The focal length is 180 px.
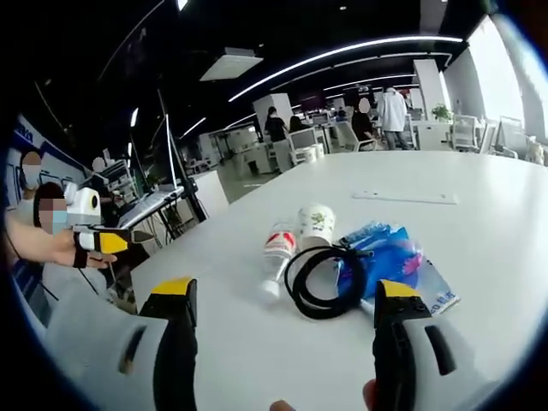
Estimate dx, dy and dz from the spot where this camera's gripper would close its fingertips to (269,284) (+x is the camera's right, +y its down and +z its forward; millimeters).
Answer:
(-30, 48, 94)

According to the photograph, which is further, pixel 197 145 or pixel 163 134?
pixel 197 145

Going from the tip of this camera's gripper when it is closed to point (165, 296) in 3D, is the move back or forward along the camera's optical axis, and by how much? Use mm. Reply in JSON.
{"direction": "back", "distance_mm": 52}

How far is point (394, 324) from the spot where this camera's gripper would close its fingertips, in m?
0.080

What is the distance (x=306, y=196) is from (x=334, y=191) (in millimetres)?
91

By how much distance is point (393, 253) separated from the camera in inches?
8.37

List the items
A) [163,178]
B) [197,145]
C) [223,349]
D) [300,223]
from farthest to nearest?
1. [197,145]
2. [163,178]
3. [300,223]
4. [223,349]

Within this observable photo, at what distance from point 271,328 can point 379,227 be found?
237mm

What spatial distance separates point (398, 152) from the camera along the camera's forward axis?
0.773 meters

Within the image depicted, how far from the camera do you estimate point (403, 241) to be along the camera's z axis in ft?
0.690

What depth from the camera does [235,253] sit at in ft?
1.245

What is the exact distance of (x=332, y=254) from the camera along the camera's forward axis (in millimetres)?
248

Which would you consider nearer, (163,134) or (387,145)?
(163,134)

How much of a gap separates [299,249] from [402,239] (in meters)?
0.167

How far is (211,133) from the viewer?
4.755m

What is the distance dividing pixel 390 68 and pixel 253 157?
16.296ft

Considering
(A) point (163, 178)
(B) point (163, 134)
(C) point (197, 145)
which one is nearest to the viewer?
(B) point (163, 134)

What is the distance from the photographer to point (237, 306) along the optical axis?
24.3cm

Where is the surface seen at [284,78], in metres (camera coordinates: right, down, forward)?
(0.032, -3.780, 4.339)

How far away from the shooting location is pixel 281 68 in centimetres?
321.0

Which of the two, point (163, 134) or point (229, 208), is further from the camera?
point (229, 208)

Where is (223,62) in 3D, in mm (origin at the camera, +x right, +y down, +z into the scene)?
(-946, -2291, 2053)

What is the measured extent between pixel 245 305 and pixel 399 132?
269.7 cm

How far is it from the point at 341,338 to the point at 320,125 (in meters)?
3.559

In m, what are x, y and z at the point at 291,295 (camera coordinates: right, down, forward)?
(0.010, 0.116, 0.214)

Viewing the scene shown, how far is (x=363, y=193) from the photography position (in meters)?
0.474

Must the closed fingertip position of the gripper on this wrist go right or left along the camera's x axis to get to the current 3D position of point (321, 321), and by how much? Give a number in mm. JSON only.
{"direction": "right", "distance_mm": 36}
